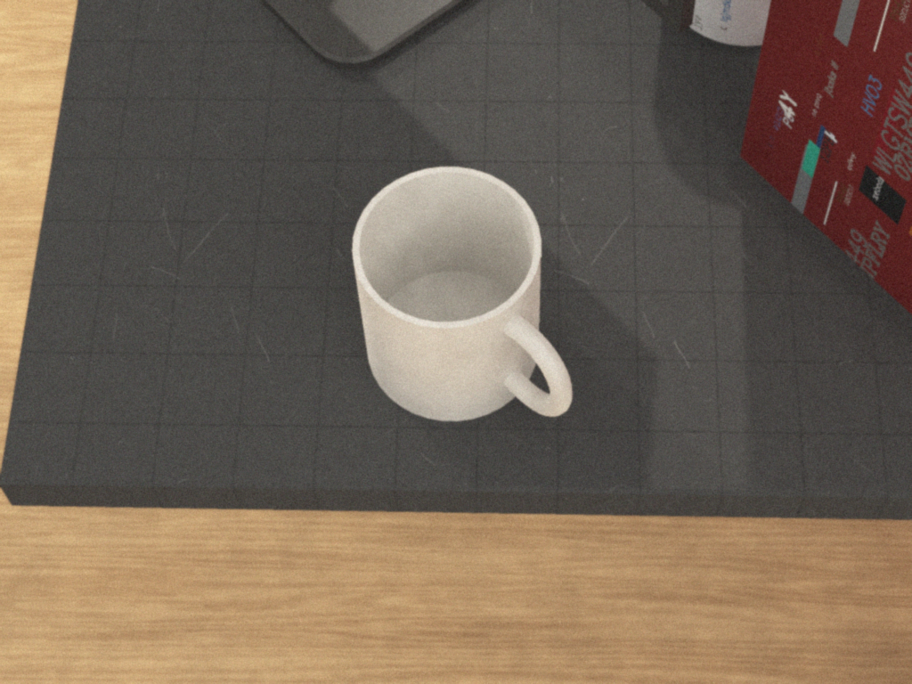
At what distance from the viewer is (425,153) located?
92.6 centimetres

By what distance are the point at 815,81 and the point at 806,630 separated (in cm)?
73.2

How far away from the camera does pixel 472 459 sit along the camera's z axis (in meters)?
0.843

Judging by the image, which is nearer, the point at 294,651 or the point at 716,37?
the point at 716,37

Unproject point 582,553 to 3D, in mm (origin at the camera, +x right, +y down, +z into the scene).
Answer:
(106, 176, 1486)

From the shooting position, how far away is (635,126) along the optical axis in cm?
93.1

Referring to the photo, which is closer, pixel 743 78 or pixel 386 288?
pixel 386 288

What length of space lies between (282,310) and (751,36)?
0.286 metres

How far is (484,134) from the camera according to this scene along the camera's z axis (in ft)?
3.053

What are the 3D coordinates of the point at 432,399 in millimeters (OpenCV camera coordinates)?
(-11, 27, 834)

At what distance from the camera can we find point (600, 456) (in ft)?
2.761

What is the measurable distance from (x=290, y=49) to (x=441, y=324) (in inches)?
10.01

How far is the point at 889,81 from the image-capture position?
77.1 centimetres

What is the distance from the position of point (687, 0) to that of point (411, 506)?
0.883ft

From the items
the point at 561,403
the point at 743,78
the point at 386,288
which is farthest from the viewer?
the point at 743,78

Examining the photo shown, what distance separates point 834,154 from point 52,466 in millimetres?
398

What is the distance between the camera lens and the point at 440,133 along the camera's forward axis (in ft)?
3.057

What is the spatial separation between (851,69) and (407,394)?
25.0cm

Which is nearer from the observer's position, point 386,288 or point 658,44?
point 386,288

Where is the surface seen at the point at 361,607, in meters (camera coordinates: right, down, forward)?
(-0.078, 0.218, 1.468)

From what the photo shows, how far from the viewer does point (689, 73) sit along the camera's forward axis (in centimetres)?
94.6

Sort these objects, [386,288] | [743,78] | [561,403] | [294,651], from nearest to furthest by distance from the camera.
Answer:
[561,403]
[386,288]
[743,78]
[294,651]

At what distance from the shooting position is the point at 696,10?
3.074 ft
